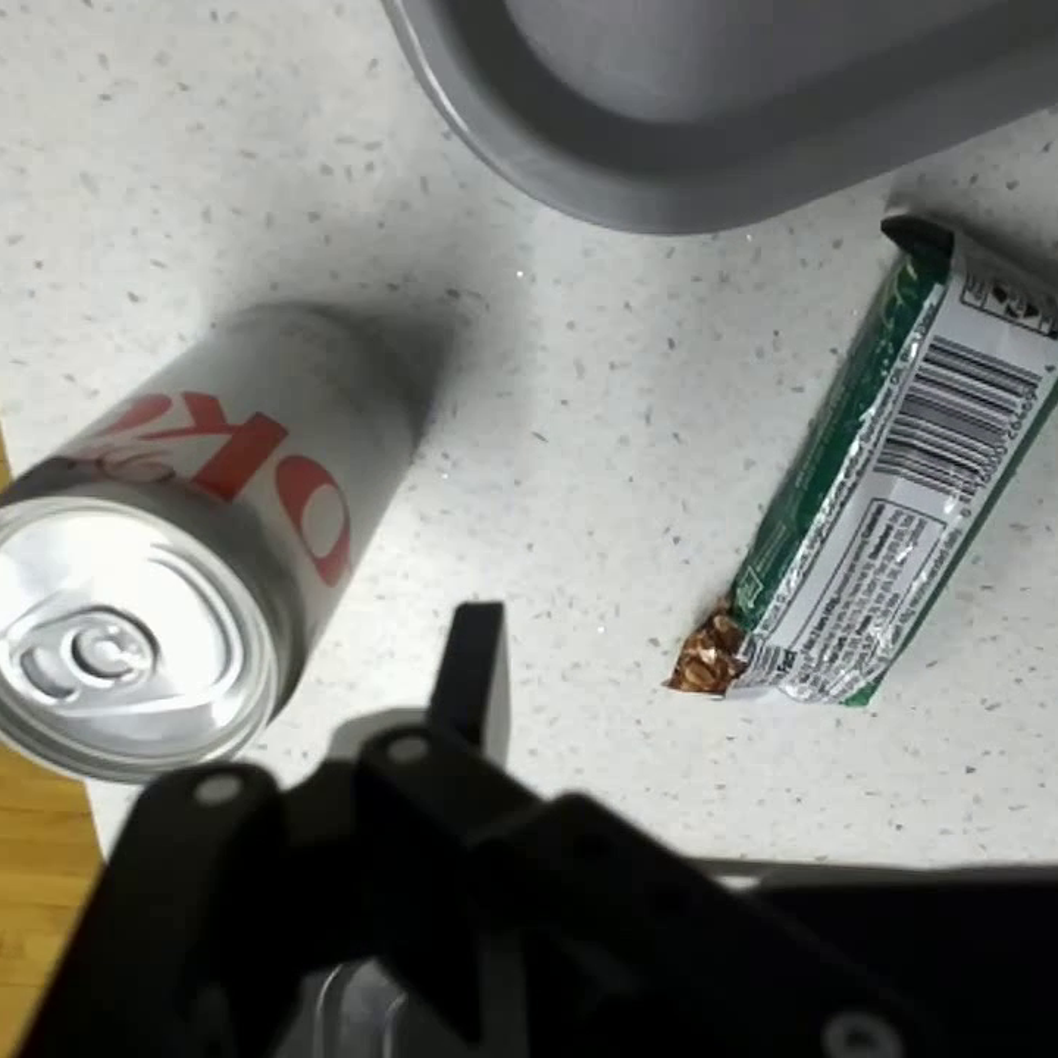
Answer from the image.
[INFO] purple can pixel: not found
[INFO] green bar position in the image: (892, 487)
